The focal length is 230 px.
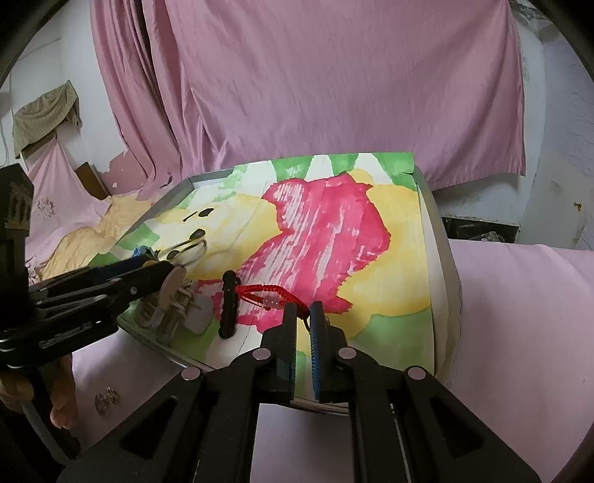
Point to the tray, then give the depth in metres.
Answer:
(442,260), 0.133 metres

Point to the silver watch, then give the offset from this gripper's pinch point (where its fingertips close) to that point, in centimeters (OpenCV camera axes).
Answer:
[175,308], offset (-8.9, 0.5, 1.3)

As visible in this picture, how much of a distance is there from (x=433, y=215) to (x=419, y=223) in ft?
0.09

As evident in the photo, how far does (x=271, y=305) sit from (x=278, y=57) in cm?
86.6

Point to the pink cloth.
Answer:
(520, 316)

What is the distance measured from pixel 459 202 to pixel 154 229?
121.3cm

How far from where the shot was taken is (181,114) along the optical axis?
30.54 inches

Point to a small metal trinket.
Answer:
(104, 402)

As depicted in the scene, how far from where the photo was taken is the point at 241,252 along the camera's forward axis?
0.701ft

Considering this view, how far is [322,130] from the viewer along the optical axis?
0.76 meters

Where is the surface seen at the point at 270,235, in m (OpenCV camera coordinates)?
(-0.028, -0.015, 0.226)

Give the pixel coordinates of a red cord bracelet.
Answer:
[260, 290]

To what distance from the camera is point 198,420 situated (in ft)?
0.16

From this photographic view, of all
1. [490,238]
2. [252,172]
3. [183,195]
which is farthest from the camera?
[490,238]

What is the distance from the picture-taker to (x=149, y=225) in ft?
0.91

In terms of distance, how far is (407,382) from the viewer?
2.41 inches

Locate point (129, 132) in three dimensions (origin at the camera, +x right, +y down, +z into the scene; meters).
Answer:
(-1.190, -0.832, 1.111)

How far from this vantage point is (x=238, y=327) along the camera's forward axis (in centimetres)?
15.2

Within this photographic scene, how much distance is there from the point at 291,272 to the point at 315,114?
0.75m

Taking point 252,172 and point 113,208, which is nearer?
point 252,172

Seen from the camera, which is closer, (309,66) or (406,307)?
(406,307)

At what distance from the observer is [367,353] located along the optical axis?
0.397 feet
